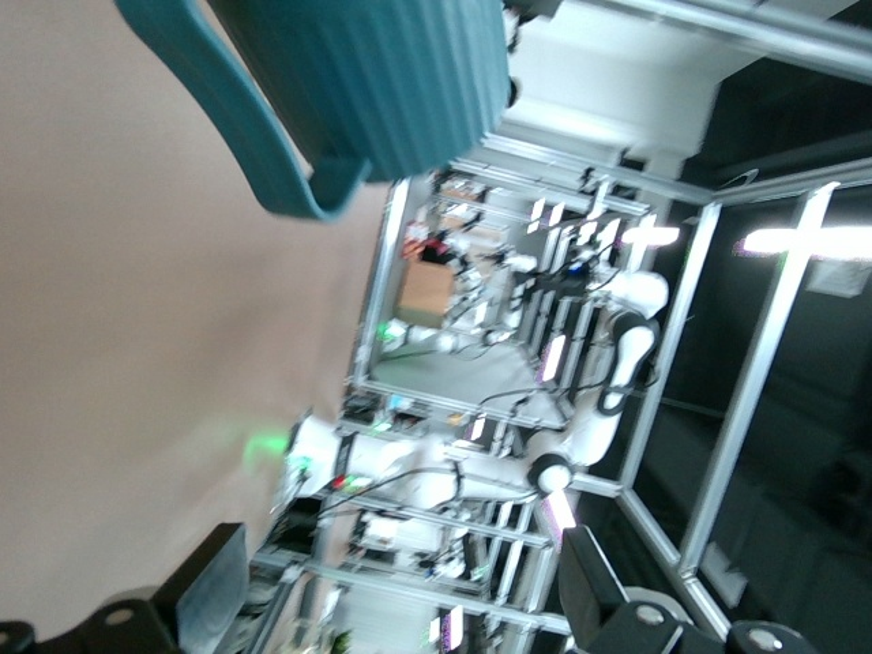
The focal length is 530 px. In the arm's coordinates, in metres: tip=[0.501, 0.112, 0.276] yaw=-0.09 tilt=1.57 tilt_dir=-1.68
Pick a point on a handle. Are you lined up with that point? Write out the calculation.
Handle: at (173, 27)
Going straight down, the gripper lands: left of the image
Gap right in the image ≈ 0.119 m
Gap up in the image ≈ 0.041 m
Image right, in the arm's axes = (cos(yaw), sin(yaw)) = (cos(-0.09), sin(-0.09)) = (0.996, -0.090)
Image up, in the arm's axes = (-sin(yaw), cos(yaw)) = (0.090, 0.996)
Move = gap right × image right + gap up × image up = 0.119 × (0.996, -0.090) + 0.041 × (0.090, 0.996) = (0.122, 0.030) m
New position = tip + move = (0.501, 0.112) + (0.122, 0.030) = (0.623, 0.142) m
Distance to move = √(0.122² + 0.030²) = 0.126 m
Lined up (within 0.02 m)? 0.126 ≥ 0.02, so no
